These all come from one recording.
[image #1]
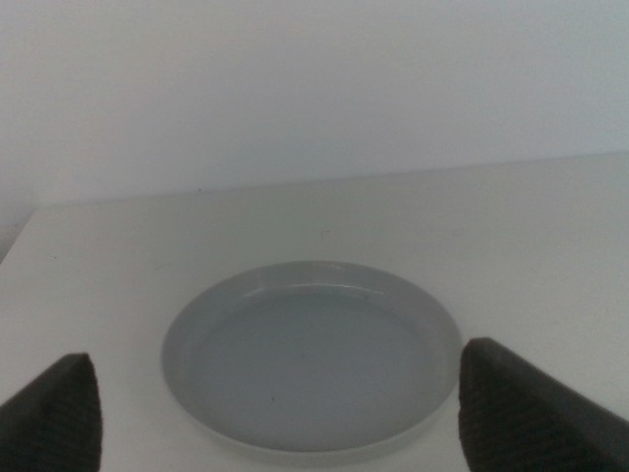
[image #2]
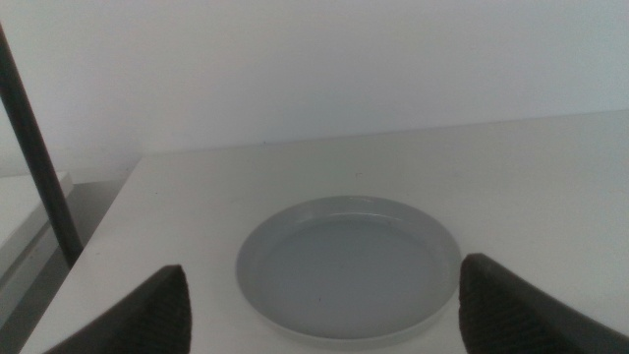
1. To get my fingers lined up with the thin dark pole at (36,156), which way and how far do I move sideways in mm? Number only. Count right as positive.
-250
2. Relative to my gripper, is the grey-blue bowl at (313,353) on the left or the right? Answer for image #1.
right
